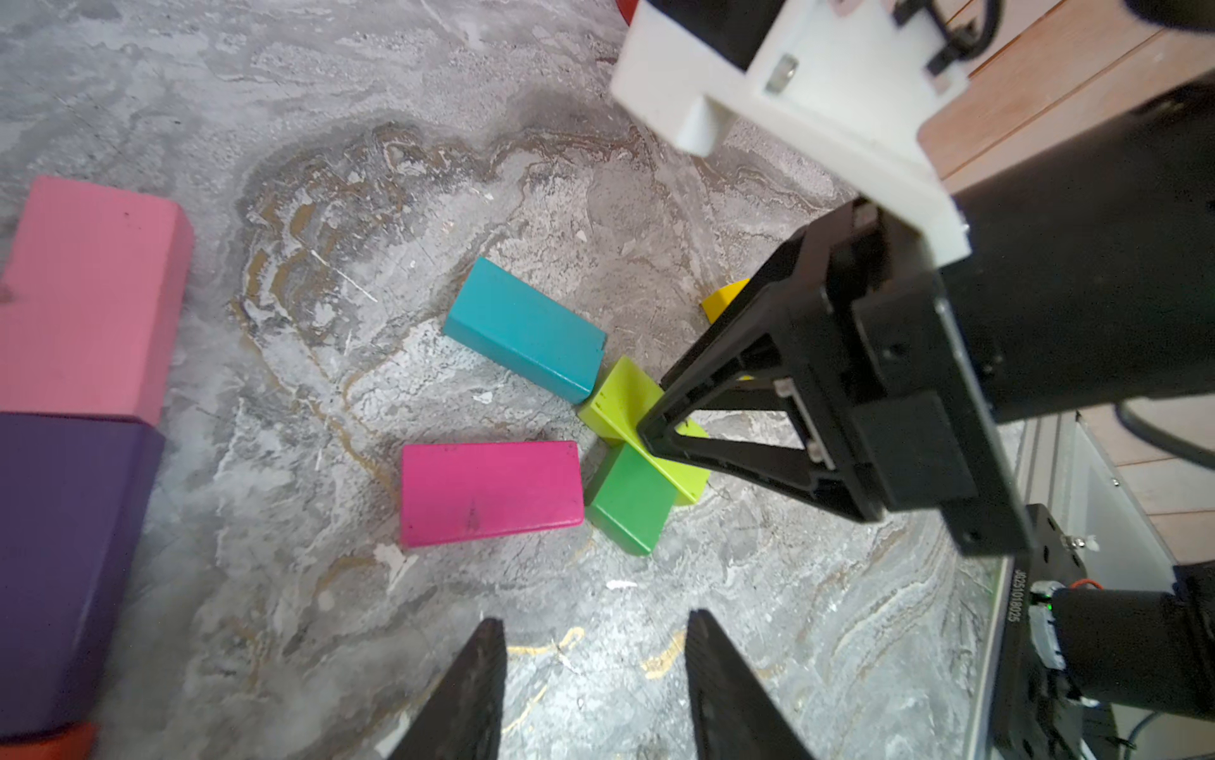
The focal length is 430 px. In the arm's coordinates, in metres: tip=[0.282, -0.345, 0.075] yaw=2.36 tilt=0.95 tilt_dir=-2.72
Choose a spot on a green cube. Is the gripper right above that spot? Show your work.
Green cube: at (630, 492)
Where the gripper would land: (517, 613)
Error right in the image ≈ 0.036 m
Error up in the image ≈ 0.039 m
Image right, in the arm's axes = (cos(yaw), sin(yaw)) = (cos(2.36), sin(2.36)) = (-0.710, 0.704)
Image up, in the arm's axes = (-sin(yaw), cos(yaw)) = (-0.704, -0.710)
Move = error right × image right + error up × image up = 0.036 × (-0.710, 0.704) + 0.039 × (-0.704, -0.710) = (-0.053, -0.002) m
New position = tip + move = (0.282, -0.345) + (-0.053, -0.002) = (0.229, -0.347) m
Distance to move = √((-0.053)² + (-0.002)²) = 0.053 m
Lined up (within 0.02 m)? 0.053 ≥ 0.02, so no
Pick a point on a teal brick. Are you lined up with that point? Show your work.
Teal brick: at (504, 318)
Where the gripper would land: (517, 613)
Error right in the image ≈ -0.018 m
Error up in the image ≈ 0.093 m
Image right, in the arm's axes = (cos(yaw), sin(yaw)) = (cos(2.36), sin(2.36)) = (-0.710, 0.704)
Image up, in the arm's axes = (-sin(yaw), cos(yaw)) = (-0.704, -0.710)
Move = error right × image right + error up × image up = -0.018 × (-0.710, 0.704) + 0.093 × (-0.704, -0.710) = (-0.053, -0.079) m
New position = tip + move = (0.282, -0.345) + (-0.053, -0.079) = (0.229, -0.424) m
Distance to move = √((-0.053)² + (-0.079)²) = 0.095 m
Lined up (within 0.02 m)? 0.095 ≥ 0.02, so no
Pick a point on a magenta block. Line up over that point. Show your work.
Magenta block: at (474, 489)
Where the gripper would land: (517, 613)
Error right in the image ≈ -0.022 m
Error up in the image ≈ 0.035 m
Image right, in the arm's axes = (cos(yaw), sin(yaw)) = (cos(2.36), sin(2.36)) = (-0.710, 0.704)
Image up, in the arm's axes = (-sin(yaw), cos(yaw)) = (-0.704, -0.710)
Move = error right × image right + error up × image up = -0.022 × (-0.710, 0.704) + 0.035 × (-0.704, -0.710) = (-0.009, -0.040) m
New position = tip + move = (0.282, -0.345) + (-0.009, -0.040) = (0.273, -0.385) m
Distance to move = √((-0.009)² + (-0.040)²) = 0.041 m
Already lined up (within 0.02 m)? 0.041 ≥ 0.02, so no
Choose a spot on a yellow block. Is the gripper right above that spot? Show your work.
Yellow block: at (626, 394)
Where the gripper would land: (517, 613)
Error right in the image ≈ 0.034 m
Error up in the image ≈ 0.074 m
Image right, in the arm's axes = (cos(yaw), sin(yaw)) = (cos(2.36), sin(2.36)) = (-0.710, 0.704)
Image up, in the arm's axes = (-sin(yaw), cos(yaw)) = (-0.704, -0.710)
Move = error right × image right + error up × image up = 0.034 × (-0.710, 0.704) + 0.074 × (-0.704, -0.710) = (-0.076, -0.029) m
New position = tip + move = (0.282, -0.345) + (-0.076, -0.029) = (0.206, -0.374) m
Distance to move = √((-0.076)² + (-0.029)²) = 0.081 m
Lined up (within 0.02 m)? 0.081 ≥ 0.02, so no
